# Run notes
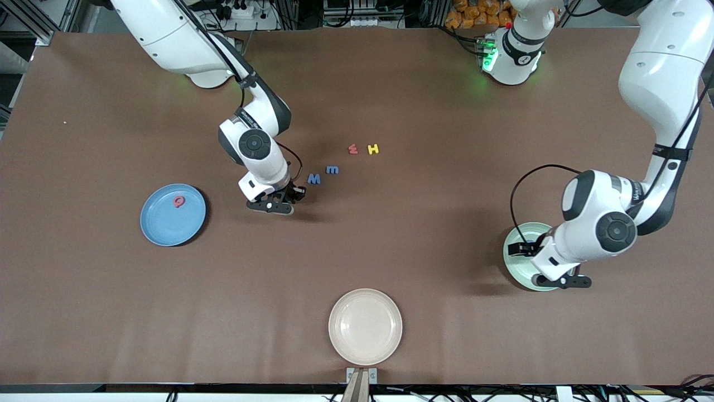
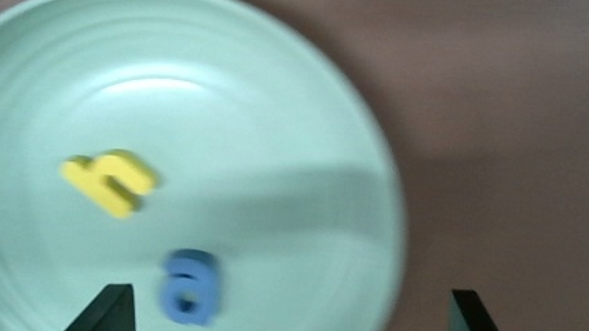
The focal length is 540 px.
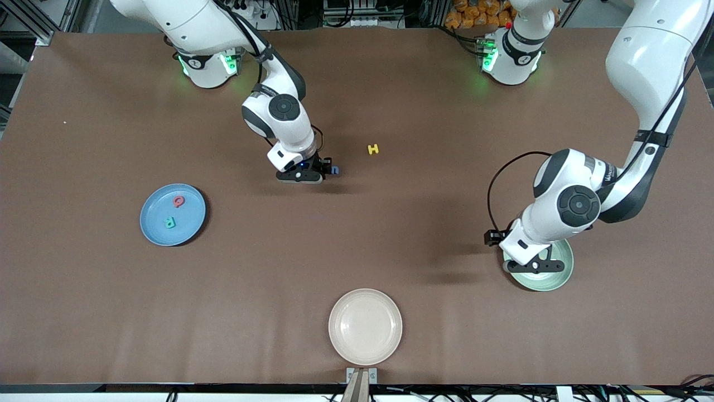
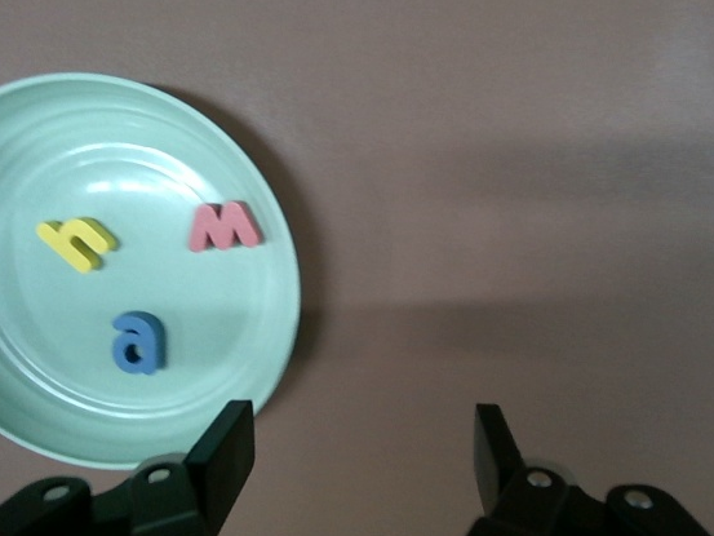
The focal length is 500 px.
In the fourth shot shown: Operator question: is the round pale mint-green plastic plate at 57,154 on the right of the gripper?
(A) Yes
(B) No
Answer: B
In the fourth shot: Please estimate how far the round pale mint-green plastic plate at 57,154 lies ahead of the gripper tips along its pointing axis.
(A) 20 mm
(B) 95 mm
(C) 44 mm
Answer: B
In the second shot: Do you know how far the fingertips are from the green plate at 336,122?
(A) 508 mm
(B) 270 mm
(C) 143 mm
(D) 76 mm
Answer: D
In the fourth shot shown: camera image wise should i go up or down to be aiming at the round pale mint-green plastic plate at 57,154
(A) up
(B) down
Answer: A
